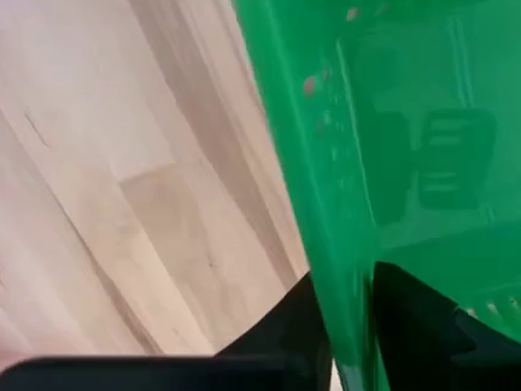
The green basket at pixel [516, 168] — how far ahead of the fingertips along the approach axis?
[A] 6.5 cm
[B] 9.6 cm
[A]
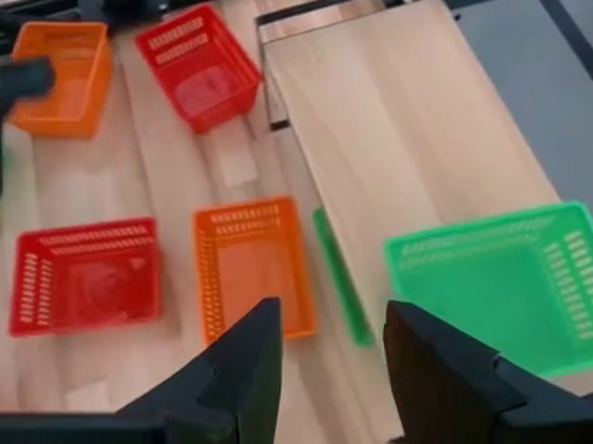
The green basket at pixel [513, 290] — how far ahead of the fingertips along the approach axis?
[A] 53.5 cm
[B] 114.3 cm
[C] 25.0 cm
[C]
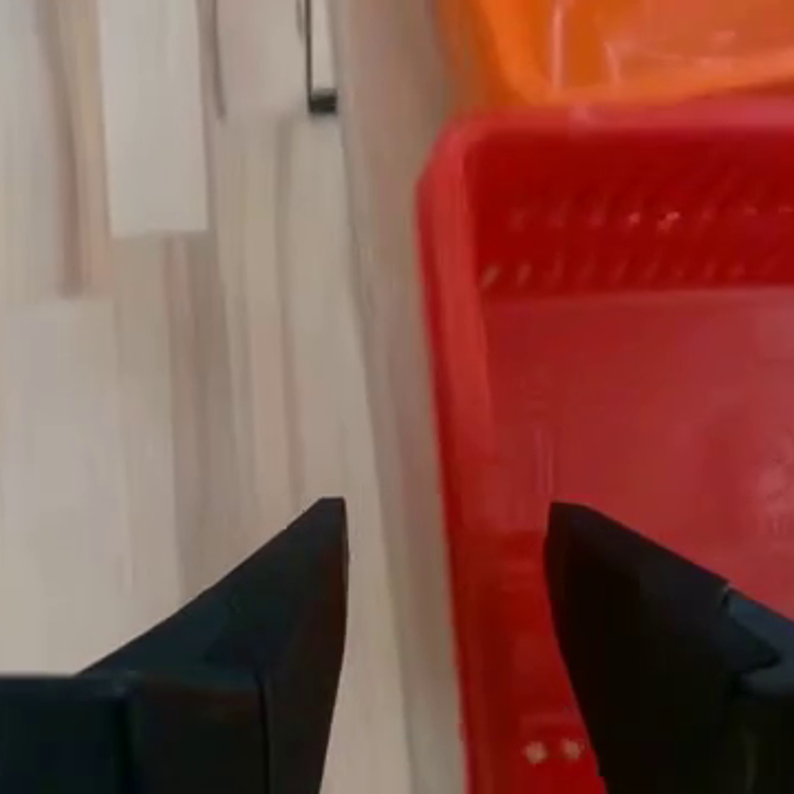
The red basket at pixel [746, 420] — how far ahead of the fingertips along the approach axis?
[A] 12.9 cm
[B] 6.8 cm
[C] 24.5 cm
[B]
